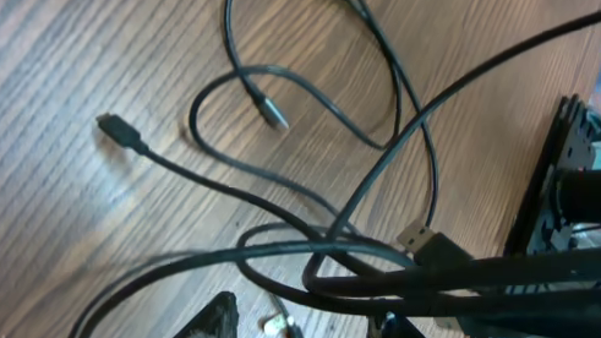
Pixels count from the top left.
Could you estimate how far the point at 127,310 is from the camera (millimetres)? Estimated at 256 millimetres.
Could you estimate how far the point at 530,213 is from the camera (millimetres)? Estimated at 461 millimetres.
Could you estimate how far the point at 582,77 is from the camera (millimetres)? Estimated at 571 millimetres.
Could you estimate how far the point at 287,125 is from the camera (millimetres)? Estimated at 313 millimetres.
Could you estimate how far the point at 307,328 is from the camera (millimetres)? Estimated at 319 millimetres.
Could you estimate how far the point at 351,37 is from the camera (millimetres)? Estimated at 361 millimetres.
